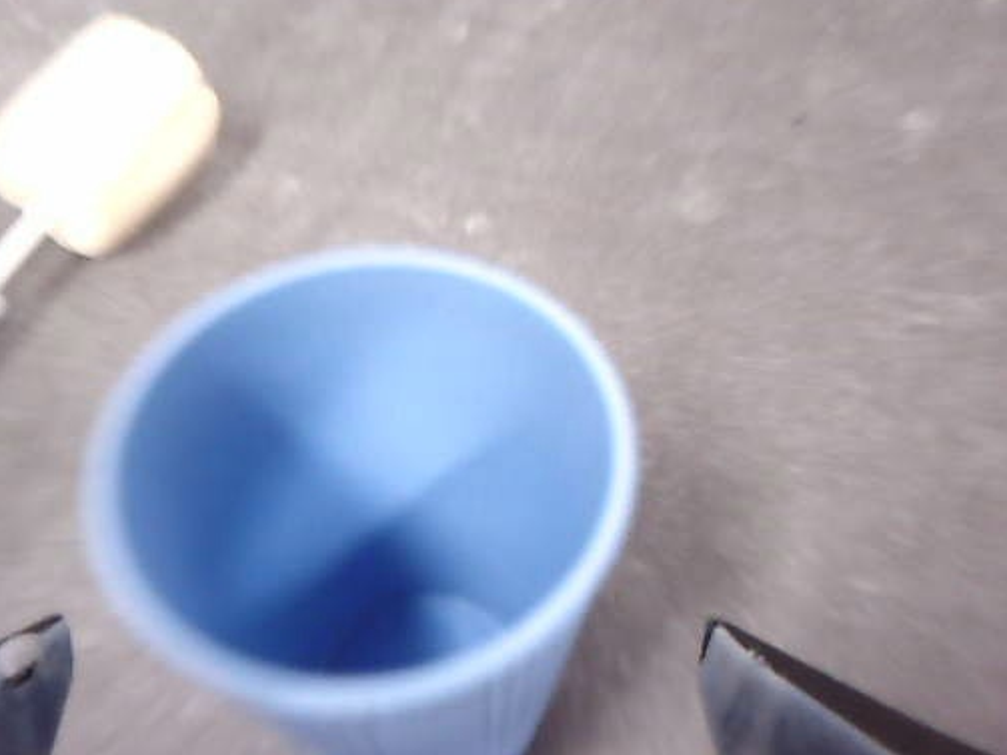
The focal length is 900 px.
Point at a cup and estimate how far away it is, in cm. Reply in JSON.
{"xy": [359, 493], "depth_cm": 19.8}
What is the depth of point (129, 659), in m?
0.237
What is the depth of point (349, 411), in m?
0.181
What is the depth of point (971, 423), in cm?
24.6
